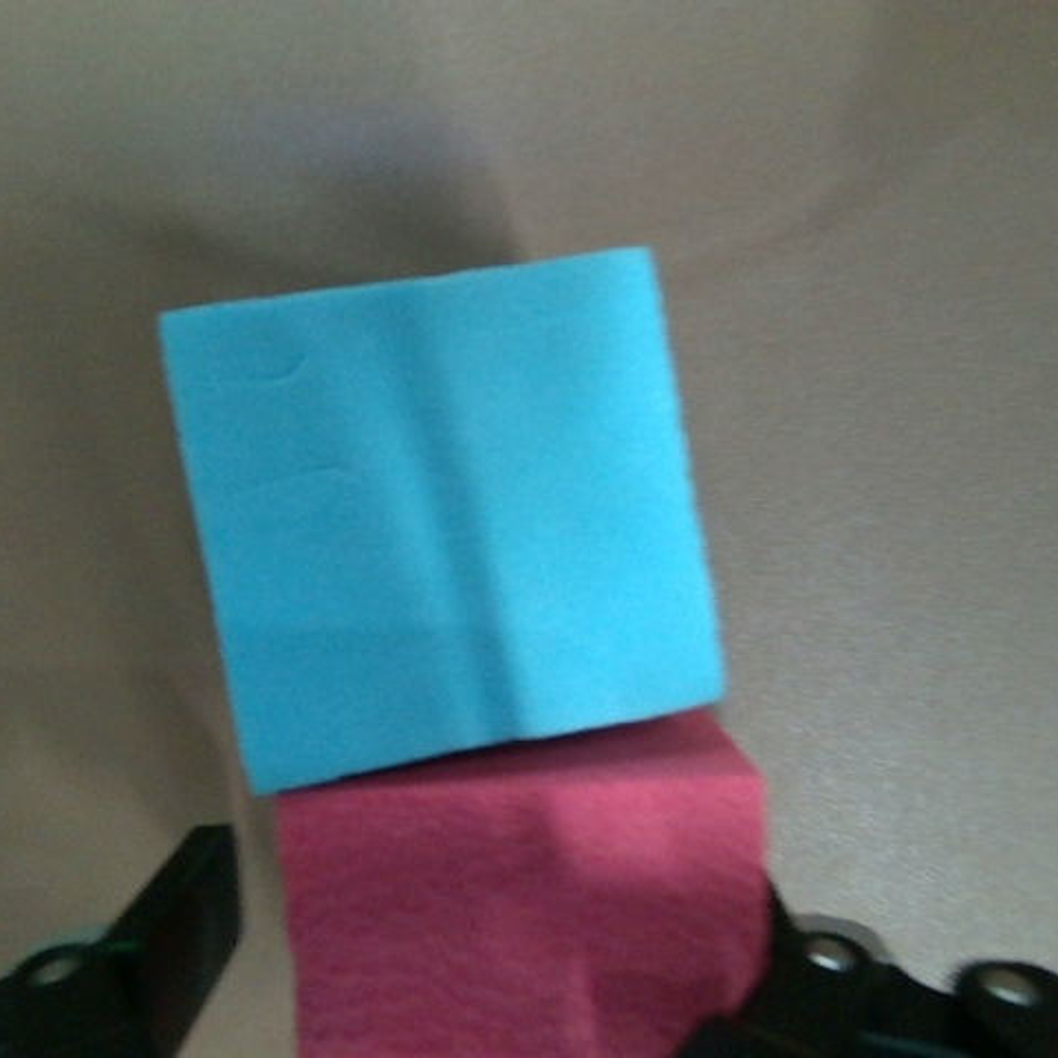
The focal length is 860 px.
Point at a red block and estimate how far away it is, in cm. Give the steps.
Position in the image: (556, 898)
Edges: (287, 922), (763, 875)
Apparent size = sqrt((763 - 287)^2 + (922 - 875)^2) = 478 px
Real size ≈ 5.9 cm
Distance = focal length * real size / apparent size = 860 * 5.9 / 478 = 10.6 cm
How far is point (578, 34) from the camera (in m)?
0.163
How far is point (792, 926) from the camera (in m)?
0.114
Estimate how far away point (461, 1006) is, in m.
0.104
